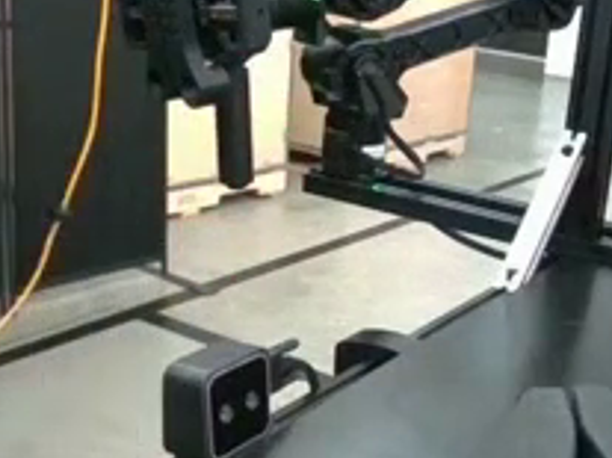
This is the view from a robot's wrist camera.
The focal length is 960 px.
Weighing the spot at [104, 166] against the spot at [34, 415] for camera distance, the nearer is the spot at [34, 415].
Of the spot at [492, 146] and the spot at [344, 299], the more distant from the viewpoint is the spot at [492, 146].
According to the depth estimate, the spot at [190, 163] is 3.49m from the camera.
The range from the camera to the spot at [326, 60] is 0.89m.
